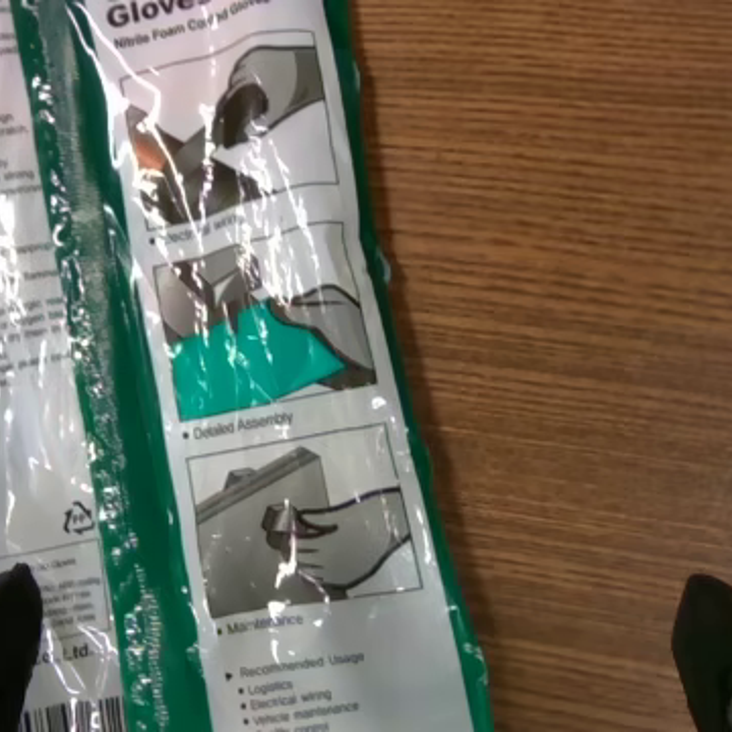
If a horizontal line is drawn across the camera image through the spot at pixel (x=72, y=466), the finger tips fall below it.
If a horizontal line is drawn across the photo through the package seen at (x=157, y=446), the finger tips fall below it.
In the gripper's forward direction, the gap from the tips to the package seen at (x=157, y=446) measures 2.5 inches.
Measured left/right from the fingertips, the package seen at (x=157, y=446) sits 1.9 inches to the left.
